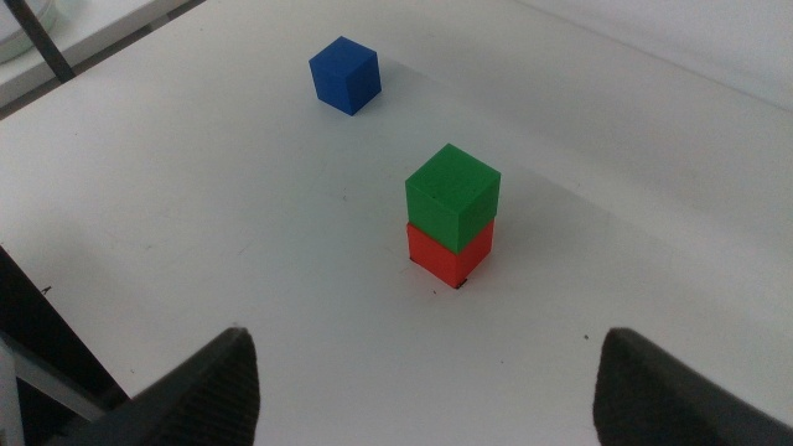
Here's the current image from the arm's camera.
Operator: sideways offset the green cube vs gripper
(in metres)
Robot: right 0.032
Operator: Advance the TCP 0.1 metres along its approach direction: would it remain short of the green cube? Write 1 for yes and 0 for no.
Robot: 1
